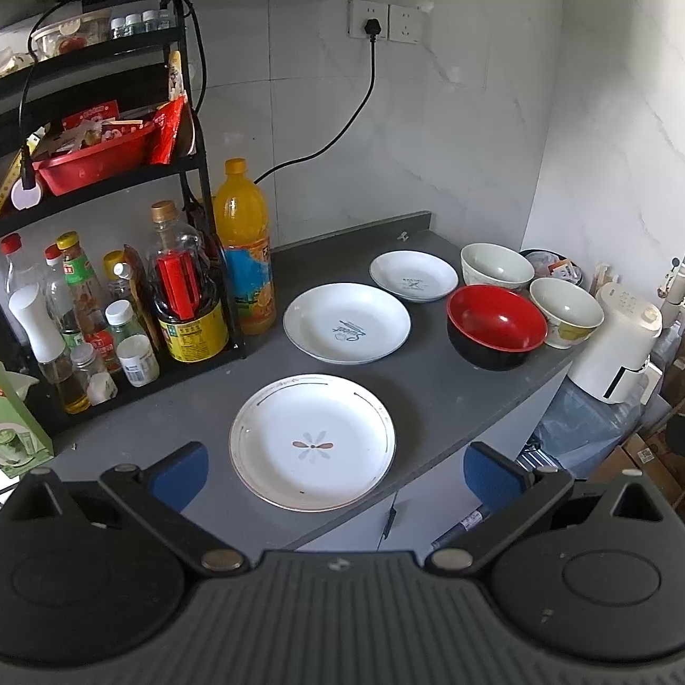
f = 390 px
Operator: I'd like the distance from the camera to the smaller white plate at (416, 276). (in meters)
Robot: About 0.815 m
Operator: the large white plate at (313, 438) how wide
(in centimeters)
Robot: About 20.9 cm
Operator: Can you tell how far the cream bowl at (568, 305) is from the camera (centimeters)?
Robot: About 69.1 cm
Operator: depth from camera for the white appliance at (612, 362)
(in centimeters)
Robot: About 81.7 cm
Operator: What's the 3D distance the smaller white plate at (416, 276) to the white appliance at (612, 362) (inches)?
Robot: About 22.2 in
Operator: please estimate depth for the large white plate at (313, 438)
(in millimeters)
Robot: About 513 mm
